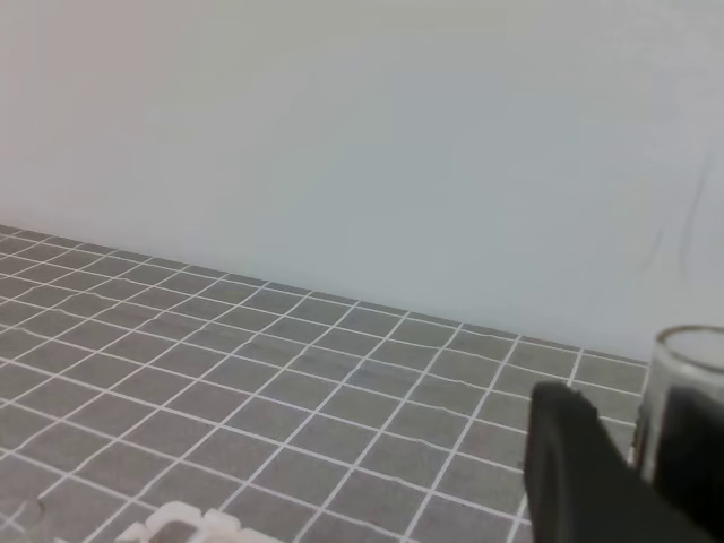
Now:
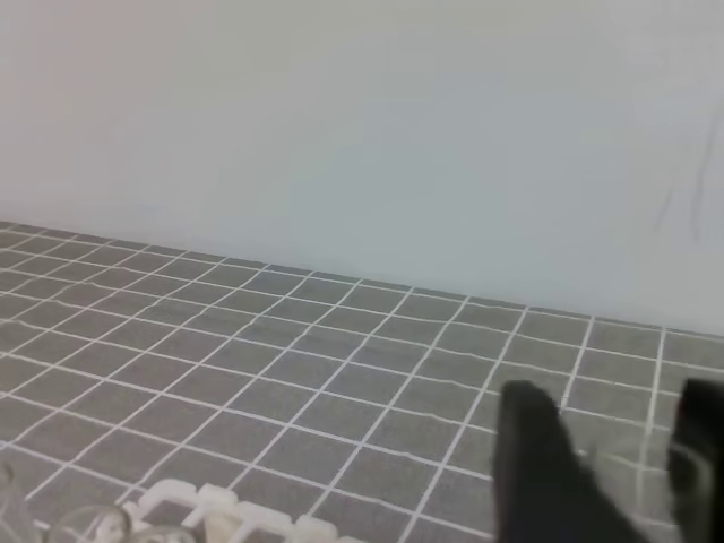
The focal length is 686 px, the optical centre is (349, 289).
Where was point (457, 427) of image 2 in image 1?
[446, 454]
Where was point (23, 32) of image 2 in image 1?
[38, 44]
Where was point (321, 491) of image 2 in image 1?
[313, 512]
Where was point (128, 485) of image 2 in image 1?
[126, 498]
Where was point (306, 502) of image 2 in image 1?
[298, 522]
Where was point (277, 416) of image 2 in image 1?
[273, 436]
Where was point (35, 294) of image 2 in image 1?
[39, 302]
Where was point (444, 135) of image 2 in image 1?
[445, 167]
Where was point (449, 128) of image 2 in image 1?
[450, 161]
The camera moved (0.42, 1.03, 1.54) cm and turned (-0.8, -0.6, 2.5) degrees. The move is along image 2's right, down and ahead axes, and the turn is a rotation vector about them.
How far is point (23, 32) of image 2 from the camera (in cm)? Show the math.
In image 1: (38, 44)
Lens distortion: small
Without the rotation = (38, 44) rotated by (0.8, 0.6, -2.5) degrees = (35, 48)
Disparity in y = 48 - 32 = 16 px
Pixels from centre = 48 - 289 = -241 px
Depth = (focal length * move down - pixels from centre * move ahead) / disparity = (686 * 1.03 - (-241) * 1.54) / 16 = (706.58 - (-371.14)) / 16 = 1077.72 / 16 = 67.4 cm
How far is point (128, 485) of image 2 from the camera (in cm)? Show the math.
In image 1: (126, 498)
Lens distortion: small
Without the rotation = (126, 498) rotated by (0.8, 0.6, -2.5) degrees = (144, 496)
Disparity in x = 144 - 128 = 16 px
Pixels from centre = 144 - 349 = -205 px
Depth = (focal length * move right - pixels from centre * move ahead) / disparity = (686 * 0.42 - (-205) * 1.54) / 16 = (288.12 - (-315.7)) / 16 = 603.82 / 16 = 37.7 cm
